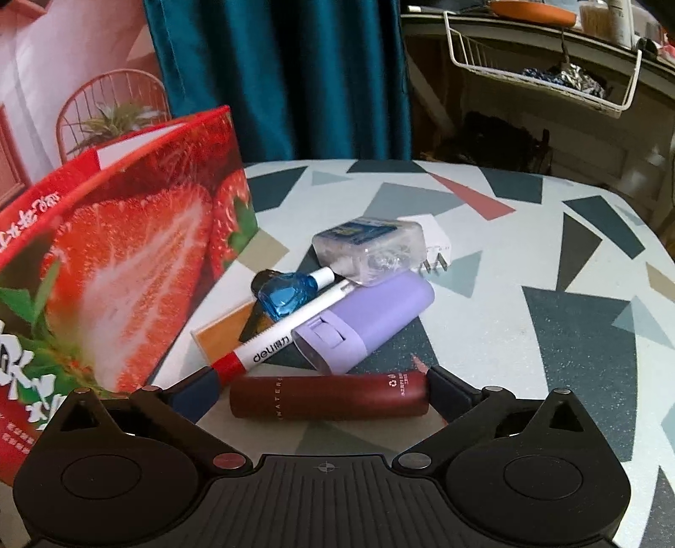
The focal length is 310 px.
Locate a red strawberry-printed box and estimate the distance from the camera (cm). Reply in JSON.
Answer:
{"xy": [127, 270], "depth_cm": 16.9}

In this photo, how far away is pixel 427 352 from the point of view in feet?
0.62

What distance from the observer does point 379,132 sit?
573mm

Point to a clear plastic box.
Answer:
(371, 249)

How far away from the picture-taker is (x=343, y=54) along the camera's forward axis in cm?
41.8

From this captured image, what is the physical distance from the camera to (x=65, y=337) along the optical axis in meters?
0.13

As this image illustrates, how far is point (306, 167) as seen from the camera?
1.495 ft

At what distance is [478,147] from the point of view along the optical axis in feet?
2.40

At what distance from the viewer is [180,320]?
8.90 inches

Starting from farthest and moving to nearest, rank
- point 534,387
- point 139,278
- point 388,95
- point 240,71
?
point 388,95 → point 240,71 → point 139,278 → point 534,387

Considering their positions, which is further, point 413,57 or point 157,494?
point 413,57

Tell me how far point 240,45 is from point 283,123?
161 millimetres

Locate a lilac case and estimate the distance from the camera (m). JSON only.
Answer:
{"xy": [367, 321], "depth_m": 0.186}

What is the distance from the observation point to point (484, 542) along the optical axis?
0.108 ft

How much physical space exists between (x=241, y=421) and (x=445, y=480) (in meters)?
0.14

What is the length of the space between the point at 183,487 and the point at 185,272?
20.3cm

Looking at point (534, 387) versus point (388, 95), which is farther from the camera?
point (388, 95)

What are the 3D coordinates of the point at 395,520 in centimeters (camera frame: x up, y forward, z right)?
(-3.7, 4.1, 1.2)

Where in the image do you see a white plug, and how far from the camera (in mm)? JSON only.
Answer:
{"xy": [435, 245], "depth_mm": 235}

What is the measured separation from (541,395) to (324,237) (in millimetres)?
190

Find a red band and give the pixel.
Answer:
(228, 366)

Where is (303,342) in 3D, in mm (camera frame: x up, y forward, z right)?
(-28, 185, -11)

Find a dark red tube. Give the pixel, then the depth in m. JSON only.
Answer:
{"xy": [329, 398], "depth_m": 0.131}
